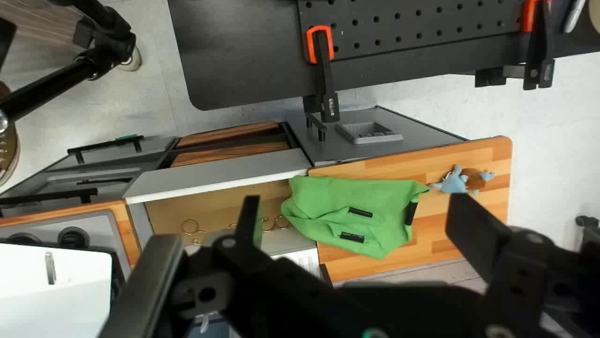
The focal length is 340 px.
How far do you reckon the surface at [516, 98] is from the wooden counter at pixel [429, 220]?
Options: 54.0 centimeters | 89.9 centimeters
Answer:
89.9 centimeters
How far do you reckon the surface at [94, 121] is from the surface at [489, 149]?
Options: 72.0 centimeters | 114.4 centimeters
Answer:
114.4 centimeters
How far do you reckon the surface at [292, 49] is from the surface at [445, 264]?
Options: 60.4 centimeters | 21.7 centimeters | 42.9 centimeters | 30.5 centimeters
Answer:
60.4 centimeters
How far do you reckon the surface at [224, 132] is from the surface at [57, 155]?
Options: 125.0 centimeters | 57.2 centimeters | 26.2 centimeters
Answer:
57.2 centimeters
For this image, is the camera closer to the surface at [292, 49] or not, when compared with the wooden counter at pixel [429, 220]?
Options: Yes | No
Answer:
Yes
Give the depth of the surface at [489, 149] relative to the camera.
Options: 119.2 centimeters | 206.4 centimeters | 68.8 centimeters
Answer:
68.8 centimeters
